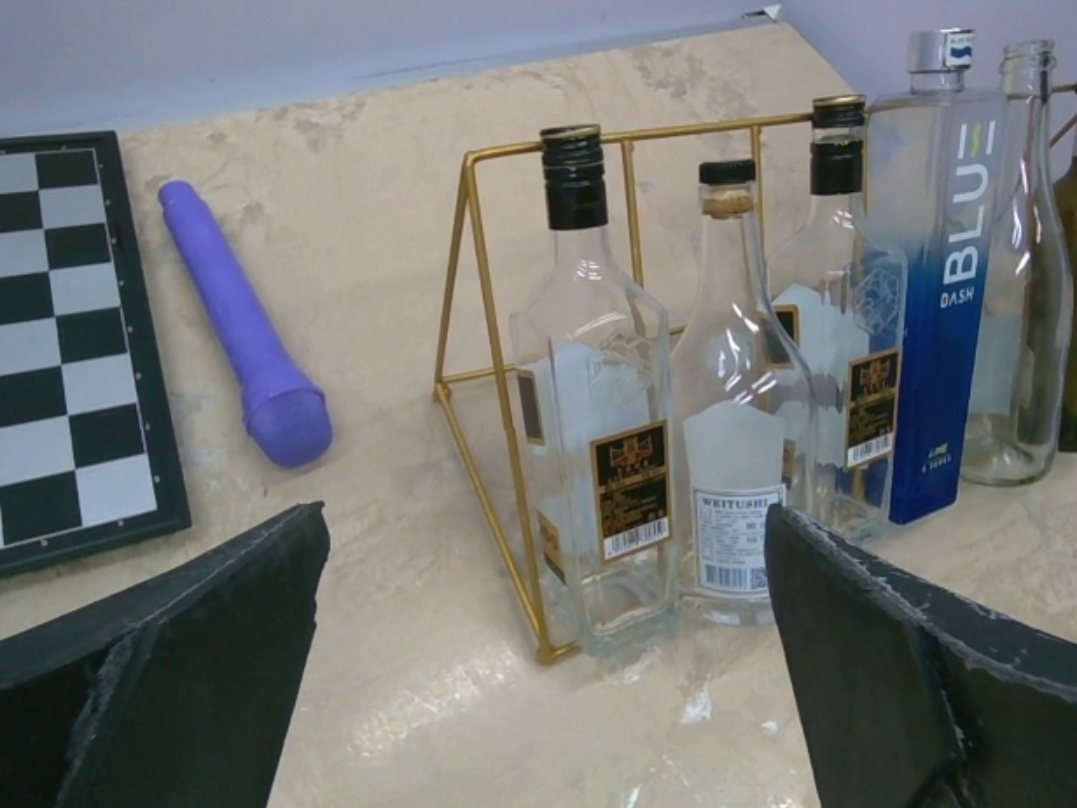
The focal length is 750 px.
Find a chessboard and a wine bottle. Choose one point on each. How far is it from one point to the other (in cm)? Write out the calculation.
Chessboard: pixel (4, 441), depth ≈ 40.9 cm
Wine bottle: pixel (591, 331), depth ≈ 35.3 cm
Offset in the image plane ≈ 32.8 cm
Depth offset = 40.9 − 35.3 = 5.6 cm
Distance = √(offset in the image plane² + depth offset²) = √(32.8² + 5.6²) = 33.3 cm
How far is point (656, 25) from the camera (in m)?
0.814
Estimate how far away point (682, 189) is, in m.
0.685
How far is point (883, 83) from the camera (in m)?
0.839
